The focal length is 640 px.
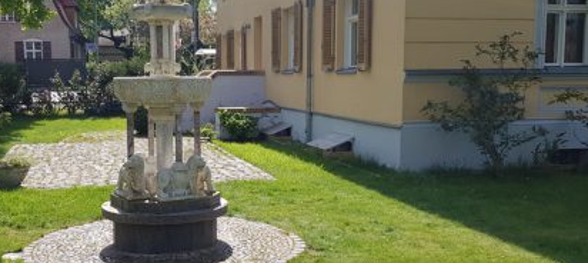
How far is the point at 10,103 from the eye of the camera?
2197 centimetres

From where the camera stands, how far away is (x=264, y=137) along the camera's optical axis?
1573 cm

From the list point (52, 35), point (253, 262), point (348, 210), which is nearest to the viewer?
point (253, 262)

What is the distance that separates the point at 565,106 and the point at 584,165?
1.00 meters

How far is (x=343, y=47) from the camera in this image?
12822 mm

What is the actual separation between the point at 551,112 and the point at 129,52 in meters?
46.5

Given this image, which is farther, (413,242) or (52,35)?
(52,35)

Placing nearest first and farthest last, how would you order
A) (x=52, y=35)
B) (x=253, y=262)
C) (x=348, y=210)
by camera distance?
1. (x=253, y=262)
2. (x=348, y=210)
3. (x=52, y=35)

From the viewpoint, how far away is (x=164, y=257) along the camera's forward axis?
5.53 meters

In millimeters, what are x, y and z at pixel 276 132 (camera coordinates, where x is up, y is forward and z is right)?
(-16, 15569, -443)

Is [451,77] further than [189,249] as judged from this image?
Yes

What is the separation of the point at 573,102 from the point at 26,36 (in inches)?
1490

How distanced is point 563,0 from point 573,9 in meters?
0.23

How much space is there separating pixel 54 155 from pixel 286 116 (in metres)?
5.87

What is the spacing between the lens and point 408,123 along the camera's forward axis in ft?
33.1

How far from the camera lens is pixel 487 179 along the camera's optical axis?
31.8 feet

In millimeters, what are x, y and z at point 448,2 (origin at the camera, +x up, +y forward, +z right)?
(2007, 10000, 2396)

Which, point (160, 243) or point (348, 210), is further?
point (348, 210)

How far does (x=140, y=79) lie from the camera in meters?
5.36

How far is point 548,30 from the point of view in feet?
35.6

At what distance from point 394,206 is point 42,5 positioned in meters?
17.1

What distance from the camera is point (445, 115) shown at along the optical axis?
9.81 meters

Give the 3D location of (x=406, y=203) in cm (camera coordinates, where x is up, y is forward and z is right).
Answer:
(-90, 805, 139)
